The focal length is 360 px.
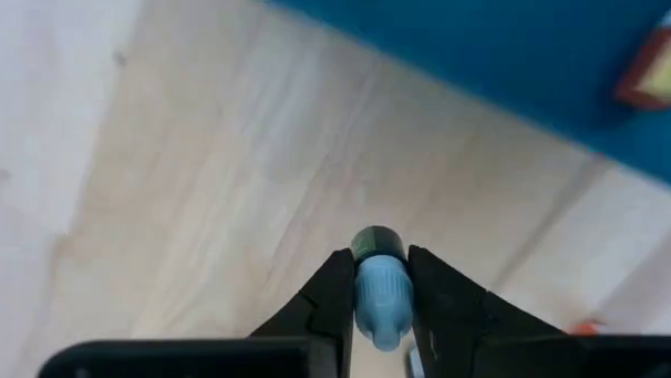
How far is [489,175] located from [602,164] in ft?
0.14

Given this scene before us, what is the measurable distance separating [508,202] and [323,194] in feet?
0.25

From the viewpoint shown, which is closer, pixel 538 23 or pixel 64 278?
pixel 538 23

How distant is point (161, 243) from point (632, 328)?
0.22 meters

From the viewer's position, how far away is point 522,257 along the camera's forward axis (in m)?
0.15

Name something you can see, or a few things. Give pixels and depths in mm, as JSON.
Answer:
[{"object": "small food coloring bottle", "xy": [381, 290], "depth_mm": 84}]

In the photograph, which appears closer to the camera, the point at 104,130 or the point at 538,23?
the point at 538,23

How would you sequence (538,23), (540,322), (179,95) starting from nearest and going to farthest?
(540,322) < (538,23) < (179,95)

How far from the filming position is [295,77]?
13.9 centimetres

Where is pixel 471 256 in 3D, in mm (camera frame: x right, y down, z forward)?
(58, 29, 153)

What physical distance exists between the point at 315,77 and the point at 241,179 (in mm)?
52

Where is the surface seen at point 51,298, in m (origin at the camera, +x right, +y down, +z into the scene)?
(-0.144, 0.056, 0.182)

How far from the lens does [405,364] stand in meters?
0.17

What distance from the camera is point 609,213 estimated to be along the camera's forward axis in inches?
5.55

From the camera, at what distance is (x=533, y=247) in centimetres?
14.9

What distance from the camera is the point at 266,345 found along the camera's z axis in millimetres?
35

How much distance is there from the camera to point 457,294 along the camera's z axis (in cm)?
7.2

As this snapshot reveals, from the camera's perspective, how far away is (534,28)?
12.4cm
